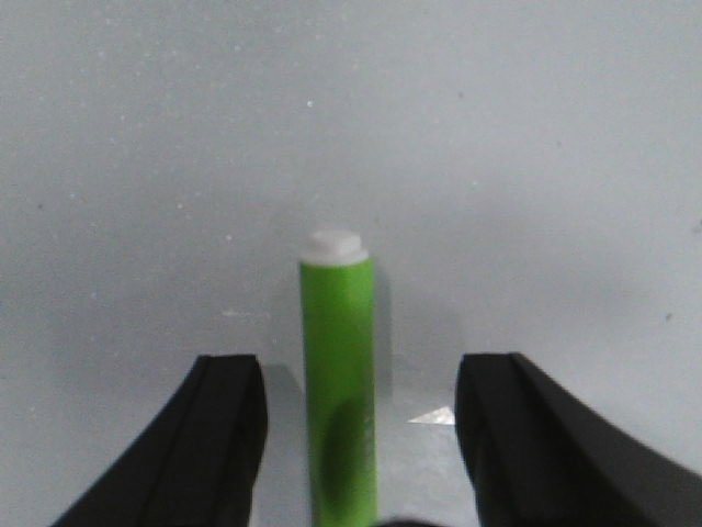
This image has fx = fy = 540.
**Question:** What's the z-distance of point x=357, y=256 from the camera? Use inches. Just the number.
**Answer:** 4.9

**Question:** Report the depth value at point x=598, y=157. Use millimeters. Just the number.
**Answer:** 124

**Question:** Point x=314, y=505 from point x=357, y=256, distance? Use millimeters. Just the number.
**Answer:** 64

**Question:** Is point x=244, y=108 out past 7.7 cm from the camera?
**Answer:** yes

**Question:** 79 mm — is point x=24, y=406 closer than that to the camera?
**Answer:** no

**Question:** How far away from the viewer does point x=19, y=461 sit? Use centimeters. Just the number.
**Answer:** 13.6

